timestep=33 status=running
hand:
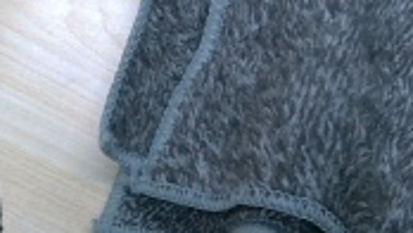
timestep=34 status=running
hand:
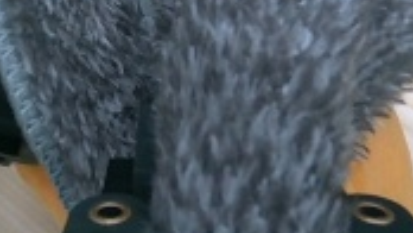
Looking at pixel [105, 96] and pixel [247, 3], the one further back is pixel [105, 96].
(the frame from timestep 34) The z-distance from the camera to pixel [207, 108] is 0.068 meters.
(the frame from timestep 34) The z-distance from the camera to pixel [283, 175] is 0.066 meters.
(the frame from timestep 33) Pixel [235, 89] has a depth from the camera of 0.176 meters.
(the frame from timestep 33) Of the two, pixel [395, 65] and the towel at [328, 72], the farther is pixel [395, 65].
